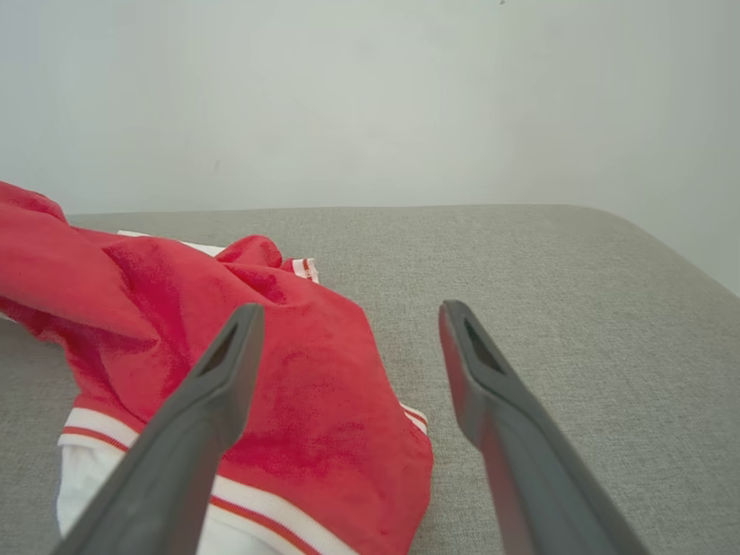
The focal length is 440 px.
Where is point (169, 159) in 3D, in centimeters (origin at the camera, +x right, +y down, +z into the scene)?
(-28.7, -16.9, 63.3)

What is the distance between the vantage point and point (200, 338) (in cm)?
21.7

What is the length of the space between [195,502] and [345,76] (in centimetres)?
61.3

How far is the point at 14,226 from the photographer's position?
237 mm

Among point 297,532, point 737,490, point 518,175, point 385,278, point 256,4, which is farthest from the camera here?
point 518,175

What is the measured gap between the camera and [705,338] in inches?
11.51

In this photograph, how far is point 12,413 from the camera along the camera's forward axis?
0.222m

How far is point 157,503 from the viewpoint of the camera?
0.061 meters

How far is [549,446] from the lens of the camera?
2.76 inches

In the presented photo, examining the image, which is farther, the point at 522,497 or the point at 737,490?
the point at 737,490

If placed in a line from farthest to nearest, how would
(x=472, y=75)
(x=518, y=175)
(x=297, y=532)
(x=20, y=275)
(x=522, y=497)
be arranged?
1. (x=518, y=175)
2. (x=472, y=75)
3. (x=20, y=275)
4. (x=297, y=532)
5. (x=522, y=497)

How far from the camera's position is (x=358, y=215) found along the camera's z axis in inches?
18.08

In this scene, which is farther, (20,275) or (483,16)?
(483,16)

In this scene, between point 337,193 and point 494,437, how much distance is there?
620mm

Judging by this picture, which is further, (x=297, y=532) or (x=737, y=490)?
(x=737, y=490)

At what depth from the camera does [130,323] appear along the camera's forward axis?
0.225 meters

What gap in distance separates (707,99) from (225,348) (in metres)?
0.804

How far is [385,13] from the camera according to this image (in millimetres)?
572

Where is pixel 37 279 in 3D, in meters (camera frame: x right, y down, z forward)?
(-0.173, 0.001, 0.223)

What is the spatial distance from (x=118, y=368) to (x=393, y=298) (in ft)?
0.582

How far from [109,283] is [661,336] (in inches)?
13.56

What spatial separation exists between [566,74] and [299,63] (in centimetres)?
36.5

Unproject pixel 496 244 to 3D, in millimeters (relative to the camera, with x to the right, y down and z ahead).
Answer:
(115, -30, 401)
